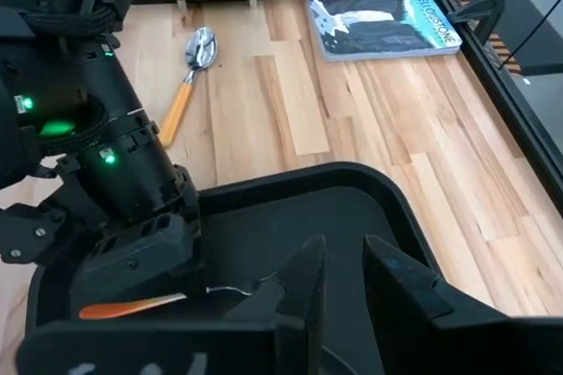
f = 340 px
[request] Estimate how far the orange handle at (130,305) sits to the left or right of the gripper tips. Tell me briefly.
[reply] From here, 15.9 cm left.
[request] Determine, in the wrist camera frame, whether the TCP must shift up or down to point straight at the orange handle at (130,305). Tell me briefly.
[reply] It's down.
[request] Forward distance along the approach axis, fingertips to the orange handle at (130,305)? Tell me briefly.
[reply] About 12.4 cm.
